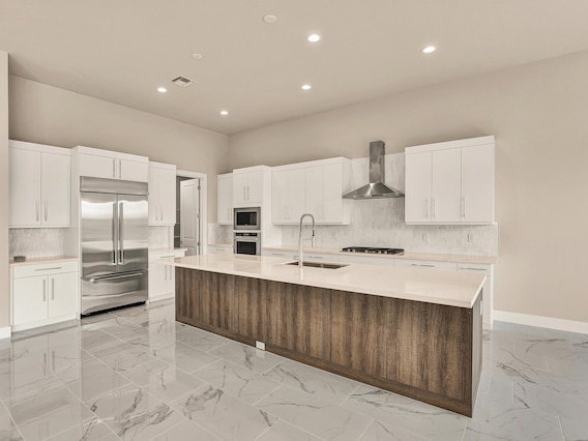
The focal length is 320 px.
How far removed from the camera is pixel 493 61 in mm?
4054

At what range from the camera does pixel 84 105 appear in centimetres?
483

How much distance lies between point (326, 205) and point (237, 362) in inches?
121

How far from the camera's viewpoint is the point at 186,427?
6.69 feet

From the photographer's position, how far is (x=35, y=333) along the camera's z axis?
371 cm

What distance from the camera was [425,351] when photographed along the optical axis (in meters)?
2.32

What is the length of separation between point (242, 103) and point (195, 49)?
173 centimetres

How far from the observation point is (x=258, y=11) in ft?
9.76

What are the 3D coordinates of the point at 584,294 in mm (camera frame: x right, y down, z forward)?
(3366, 859, 3917)

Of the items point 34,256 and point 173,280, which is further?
point 173,280

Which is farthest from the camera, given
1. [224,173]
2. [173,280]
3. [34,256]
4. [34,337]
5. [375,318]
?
[224,173]

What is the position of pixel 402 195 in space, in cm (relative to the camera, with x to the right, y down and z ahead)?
(155, -37, 475)

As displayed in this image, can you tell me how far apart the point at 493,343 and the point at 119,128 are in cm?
603

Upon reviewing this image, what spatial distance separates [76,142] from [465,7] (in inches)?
204

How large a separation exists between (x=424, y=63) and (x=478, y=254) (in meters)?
2.56

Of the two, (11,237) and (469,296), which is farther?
(11,237)

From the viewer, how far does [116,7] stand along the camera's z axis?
286cm

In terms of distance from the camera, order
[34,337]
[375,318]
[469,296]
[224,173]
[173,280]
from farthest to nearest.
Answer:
1. [224,173]
2. [173,280]
3. [34,337]
4. [375,318]
5. [469,296]

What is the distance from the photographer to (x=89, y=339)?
357 centimetres

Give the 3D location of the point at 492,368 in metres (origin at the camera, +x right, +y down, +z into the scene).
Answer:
(1.77, 1.32, 2.99)

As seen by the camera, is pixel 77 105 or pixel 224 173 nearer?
pixel 77 105

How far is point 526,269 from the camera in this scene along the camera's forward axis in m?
4.20

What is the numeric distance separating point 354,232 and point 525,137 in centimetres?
259
